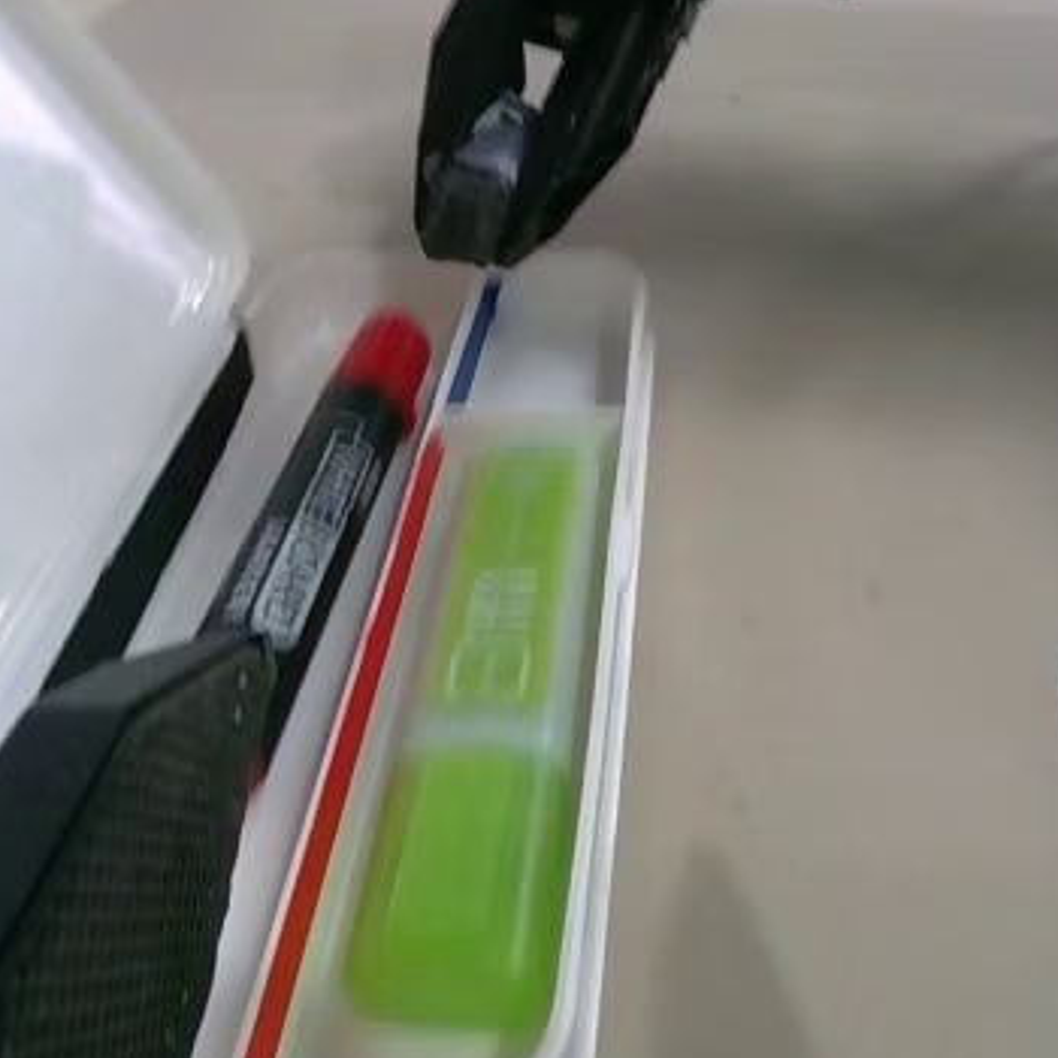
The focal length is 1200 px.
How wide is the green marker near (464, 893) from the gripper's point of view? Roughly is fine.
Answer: 27 mm
